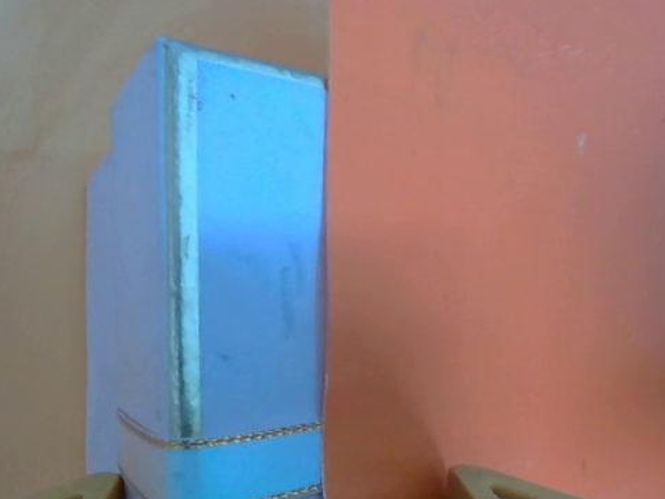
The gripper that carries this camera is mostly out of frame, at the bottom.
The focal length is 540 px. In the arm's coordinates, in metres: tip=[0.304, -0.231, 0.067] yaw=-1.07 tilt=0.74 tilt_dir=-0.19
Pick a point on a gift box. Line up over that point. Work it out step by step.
Gift box: pixel (205, 236)
Where the gripper would land: (283, 495)
Gap right in the image ≈ -0.024 m
Gap up in the image ≈ 0.039 m
Image right, in the arm's axes = (cos(yaw), sin(yaw)) = (cos(-1.07), sin(-1.07)) = (0.480, -0.877)
Image up, in the arm's axes = (-sin(yaw), cos(yaw)) = (0.877, 0.480)
Move = gap right · image right + gap up · image up = -0.024 · (0.480, -0.877) + 0.039 · (0.877, 0.480) = (0.023, 0.040) m
New position = tip + move = (0.304, -0.231) + (0.023, 0.040) = (0.327, -0.191) m
Length of the move = √(0.023² + 0.040²) = 0.046 m
Lined up to begin with (within 0.02 m)? 0.046 ≥ 0.02, so no
